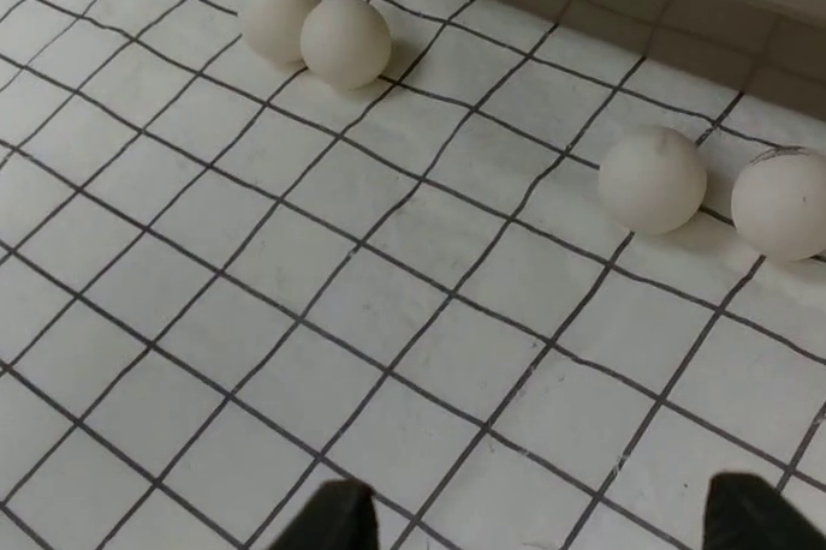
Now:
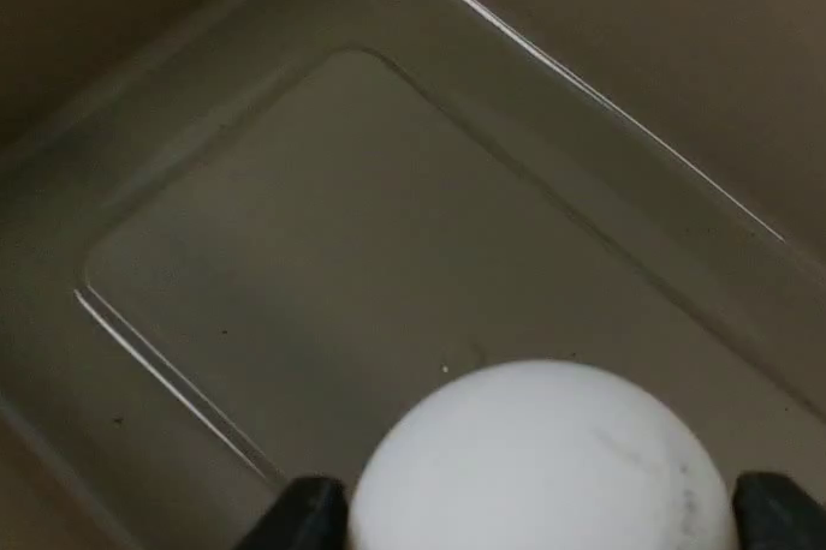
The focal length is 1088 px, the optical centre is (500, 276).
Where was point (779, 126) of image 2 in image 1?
out of view
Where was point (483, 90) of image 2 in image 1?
out of view
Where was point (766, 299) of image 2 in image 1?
out of view
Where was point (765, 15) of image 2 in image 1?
out of view
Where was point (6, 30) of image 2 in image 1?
out of view
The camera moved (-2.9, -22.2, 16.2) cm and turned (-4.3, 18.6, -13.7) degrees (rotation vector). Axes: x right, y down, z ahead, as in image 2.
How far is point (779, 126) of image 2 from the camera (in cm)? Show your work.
In image 1: out of view, so can't triangulate
Depth ≈ 27.8 cm
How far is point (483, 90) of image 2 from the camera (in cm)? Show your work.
In image 1: out of view, so can't triangulate
Depth ≈ 30.5 cm
